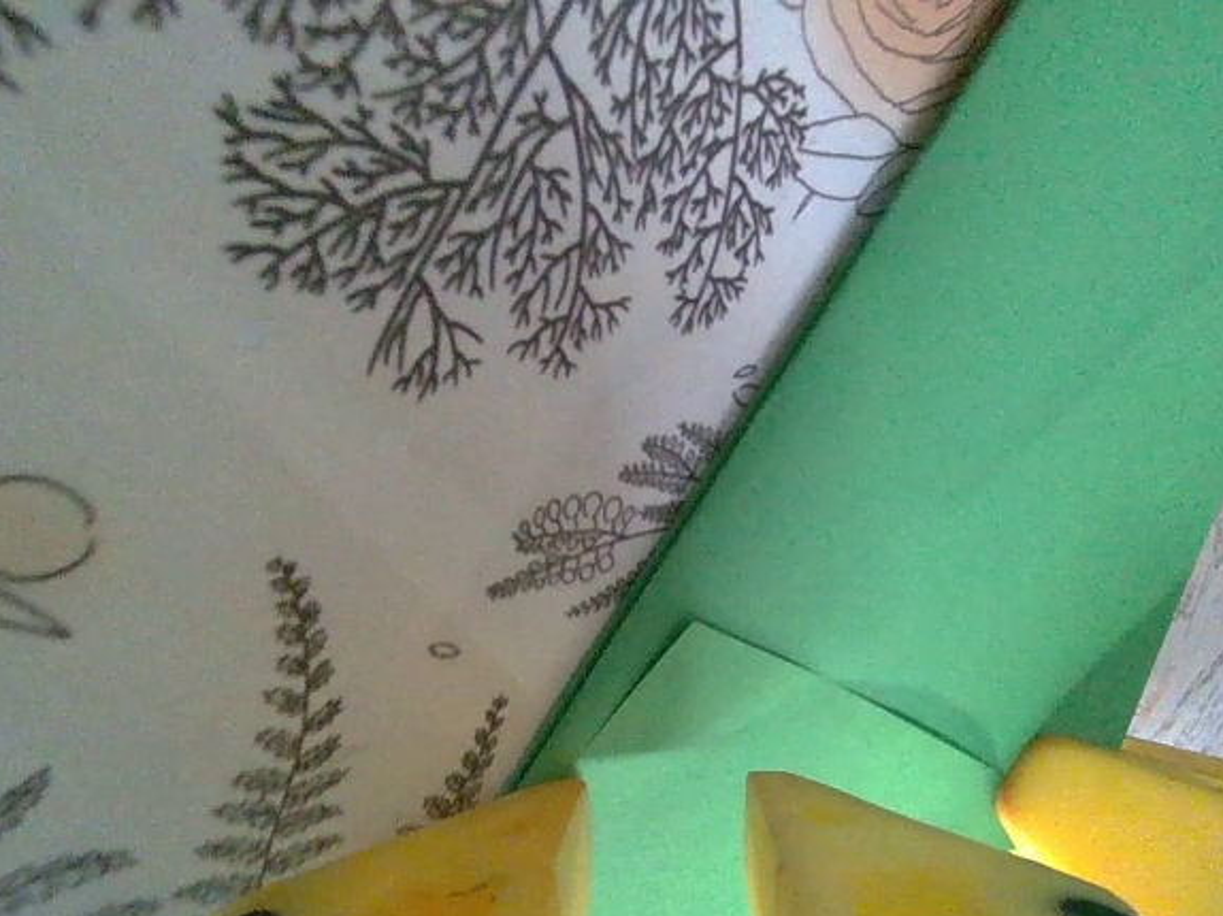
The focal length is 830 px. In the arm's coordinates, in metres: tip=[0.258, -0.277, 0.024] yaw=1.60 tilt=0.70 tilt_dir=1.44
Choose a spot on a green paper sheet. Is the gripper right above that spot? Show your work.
Green paper sheet: pixel (719, 712)
Going straight down, the gripper lands at: (637, 785)
Gap right in the picture ~ 0.011 m
Gap up in the picture ~ 0.006 m
Picture right, in the arm's axes = (cos(yaw), sin(yaw)) = (cos(1.60), sin(1.60)) = (-0.029, 1.000)
Picture up, in the arm's axes = (-sin(yaw), cos(yaw)) = (-1.000, -0.029)
Move = gap right * picture right + gap up * picture up = 0.011 * (-0.029, 1.000) + 0.006 * (-1.000, -0.029) = (-0.006, 0.011) m
Target = tip + move = (0.258, -0.277) + (-0.006, 0.011) = (0.252, -0.266) m
Length of the move = sqrt((-0.006)**2 + 0.011**2) = 0.013 m
Lined up (within 0.02 m)? 0.013 < 0.02, so yes
